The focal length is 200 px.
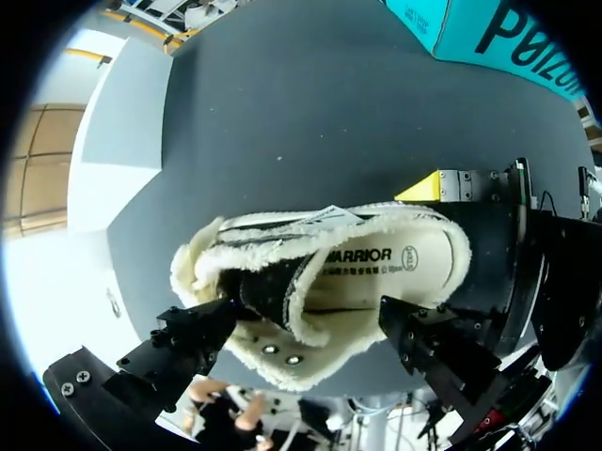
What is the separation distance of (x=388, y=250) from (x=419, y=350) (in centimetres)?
8.4

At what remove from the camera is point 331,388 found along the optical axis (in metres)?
0.188

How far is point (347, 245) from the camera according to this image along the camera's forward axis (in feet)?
0.472

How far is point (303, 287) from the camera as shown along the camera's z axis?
9.8 centimetres

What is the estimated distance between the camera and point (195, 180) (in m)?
0.214

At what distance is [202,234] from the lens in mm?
141

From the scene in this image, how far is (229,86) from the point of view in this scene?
190 mm

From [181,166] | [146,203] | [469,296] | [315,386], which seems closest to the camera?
[469,296]

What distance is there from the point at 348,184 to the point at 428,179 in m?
0.069

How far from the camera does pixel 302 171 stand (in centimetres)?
17.4

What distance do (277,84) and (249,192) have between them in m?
0.125

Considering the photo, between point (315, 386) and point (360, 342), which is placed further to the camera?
point (315, 386)

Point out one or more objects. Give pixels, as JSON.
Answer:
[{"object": "tongue", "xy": [268, 292]}]

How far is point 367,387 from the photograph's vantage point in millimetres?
175

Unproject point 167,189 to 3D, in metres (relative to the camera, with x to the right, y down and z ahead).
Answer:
(-0.200, -0.060, 0.232)

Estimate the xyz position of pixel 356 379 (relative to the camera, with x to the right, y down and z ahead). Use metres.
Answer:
(0.058, 0.171, 0.177)

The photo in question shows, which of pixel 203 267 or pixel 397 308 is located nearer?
pixel 397 308

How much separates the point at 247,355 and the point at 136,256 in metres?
0.354
